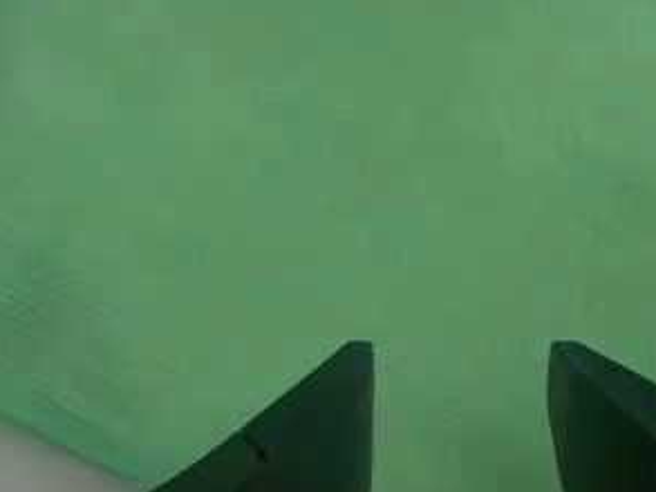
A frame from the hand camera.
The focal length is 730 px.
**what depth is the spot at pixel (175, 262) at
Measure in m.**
0.15 m

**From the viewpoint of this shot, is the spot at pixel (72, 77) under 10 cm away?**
No

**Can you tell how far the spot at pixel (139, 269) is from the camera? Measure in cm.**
15 cm

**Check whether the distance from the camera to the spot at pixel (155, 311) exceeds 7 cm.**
Yes

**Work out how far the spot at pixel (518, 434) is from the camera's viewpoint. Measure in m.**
0.14 m

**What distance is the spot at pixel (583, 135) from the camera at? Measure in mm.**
162 mm

